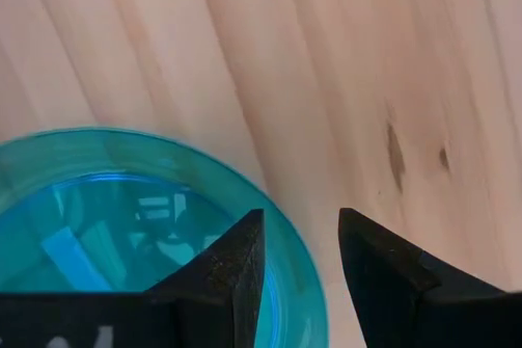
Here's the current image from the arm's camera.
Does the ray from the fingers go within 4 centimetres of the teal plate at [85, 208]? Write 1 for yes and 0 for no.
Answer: 0
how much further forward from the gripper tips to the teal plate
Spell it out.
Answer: Two centimetres.
